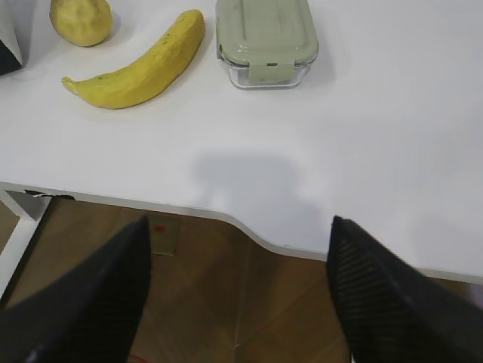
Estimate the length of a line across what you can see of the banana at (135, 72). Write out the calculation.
True span: about 16.6 cm
Opposite edges: (85, 100), (204, 35)
Apparent span = sqrt((204 - 85)^2 + (100 - 35)^2) = 136 px
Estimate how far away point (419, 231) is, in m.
0.329
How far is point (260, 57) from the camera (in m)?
0.373
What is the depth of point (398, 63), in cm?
45.2
